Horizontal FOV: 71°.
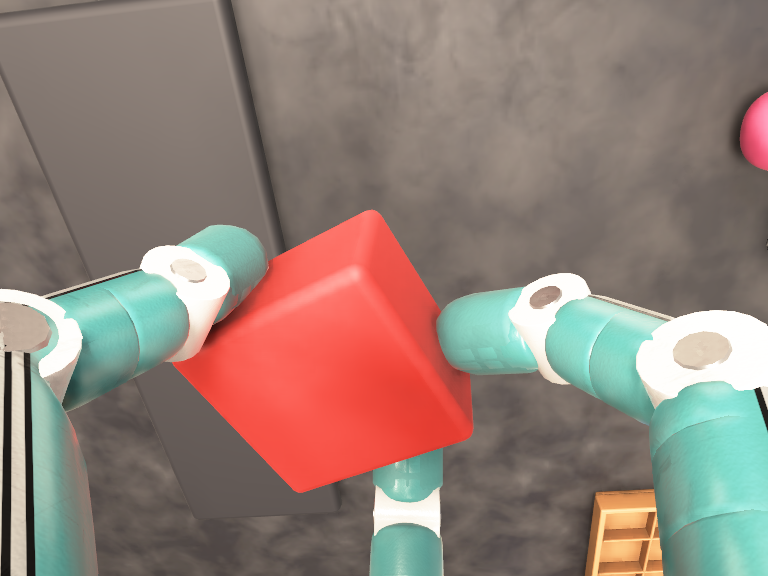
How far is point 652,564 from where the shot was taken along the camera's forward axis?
55.4 cm

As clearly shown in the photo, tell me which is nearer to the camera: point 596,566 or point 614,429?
point 614,429

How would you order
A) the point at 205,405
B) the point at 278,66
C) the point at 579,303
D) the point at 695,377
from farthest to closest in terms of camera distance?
1. the point at 205,405
2. the point at 278,66
3. the point at 579,303
4. the point at 695,377

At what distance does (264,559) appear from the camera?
22.94 inches

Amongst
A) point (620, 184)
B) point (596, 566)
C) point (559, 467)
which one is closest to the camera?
point (620, 184)

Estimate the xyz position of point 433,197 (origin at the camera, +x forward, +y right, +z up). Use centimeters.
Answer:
(37.1, 3.4, 6.3)

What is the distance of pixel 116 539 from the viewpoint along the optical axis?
1.875ft

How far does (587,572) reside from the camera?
1.838 ft

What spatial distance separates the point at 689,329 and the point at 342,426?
0.071 metres

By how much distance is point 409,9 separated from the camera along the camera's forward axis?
1.030 feet

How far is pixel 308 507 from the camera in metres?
0.511

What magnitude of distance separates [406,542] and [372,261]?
0.228ft

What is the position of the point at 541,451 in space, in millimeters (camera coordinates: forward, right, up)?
(491, 145, -151)

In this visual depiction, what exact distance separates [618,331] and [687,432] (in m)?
0.023

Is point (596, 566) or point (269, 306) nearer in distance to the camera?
point (269, 306)

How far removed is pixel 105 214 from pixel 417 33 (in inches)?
9.38

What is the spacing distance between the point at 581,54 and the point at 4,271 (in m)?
0.439

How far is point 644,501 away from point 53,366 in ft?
1.801

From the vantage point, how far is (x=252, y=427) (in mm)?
121

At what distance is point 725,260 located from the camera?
390 millimetres

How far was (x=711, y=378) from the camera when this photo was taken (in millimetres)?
70

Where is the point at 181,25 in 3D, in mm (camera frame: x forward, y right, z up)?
(305, -116, 150)
